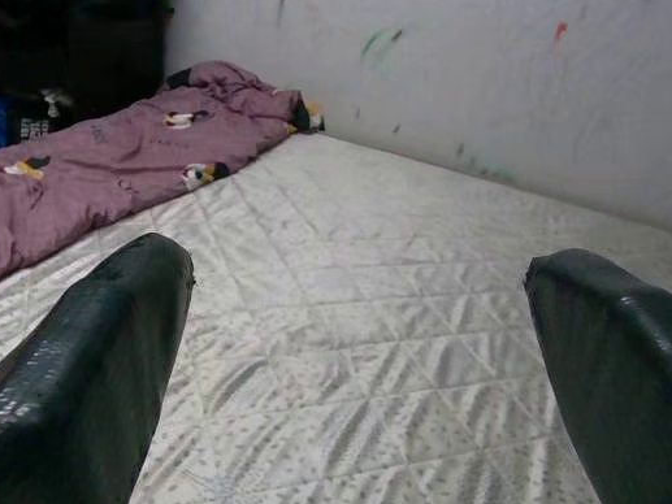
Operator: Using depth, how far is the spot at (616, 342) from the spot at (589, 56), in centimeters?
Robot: That's roughly 133.9 centimeters.
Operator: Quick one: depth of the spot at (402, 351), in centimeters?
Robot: It's roughly 71.9 centimeters from the lens.
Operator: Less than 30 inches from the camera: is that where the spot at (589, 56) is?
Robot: No.
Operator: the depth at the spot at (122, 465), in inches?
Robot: Around 2.9 inches.
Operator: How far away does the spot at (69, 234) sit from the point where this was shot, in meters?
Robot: The camera is 0.822 meters from the spot at (69, 234).
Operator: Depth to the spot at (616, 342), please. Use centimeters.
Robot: Looks like 7.6 centimeters.
